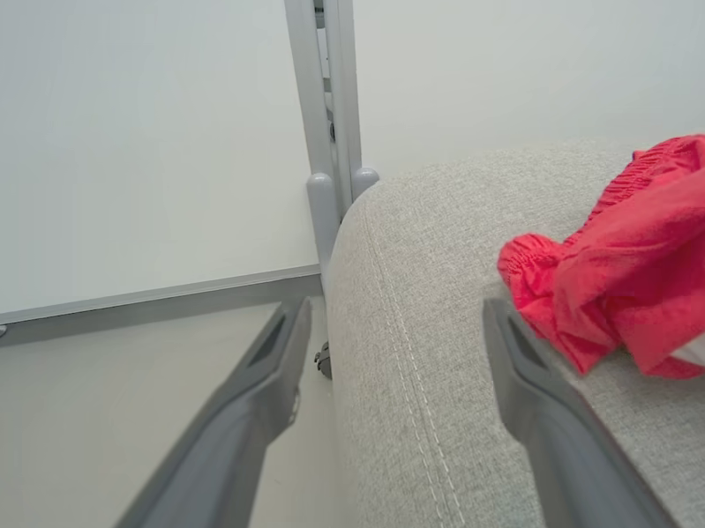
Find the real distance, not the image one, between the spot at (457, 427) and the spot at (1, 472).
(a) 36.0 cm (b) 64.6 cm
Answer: (b) 64.6 cm
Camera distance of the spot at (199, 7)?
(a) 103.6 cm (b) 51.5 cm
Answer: (b) 51.5 cm
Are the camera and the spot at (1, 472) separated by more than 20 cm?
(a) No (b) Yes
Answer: (b) Yes
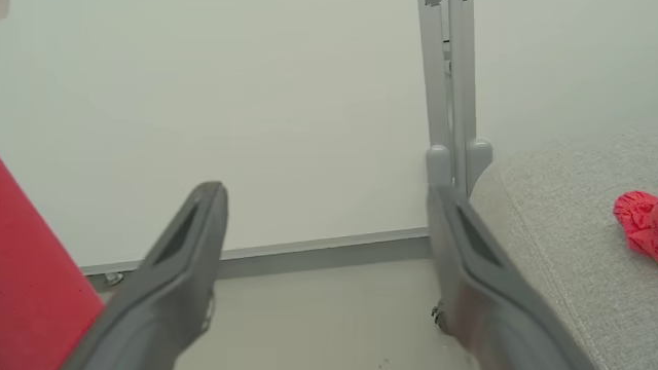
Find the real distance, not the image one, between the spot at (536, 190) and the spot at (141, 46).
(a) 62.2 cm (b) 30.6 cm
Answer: (a) 62.2 cm
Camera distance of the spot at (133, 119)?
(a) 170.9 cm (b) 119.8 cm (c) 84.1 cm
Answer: (c) 84.1 cm
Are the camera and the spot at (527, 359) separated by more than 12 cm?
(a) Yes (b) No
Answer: (b) No
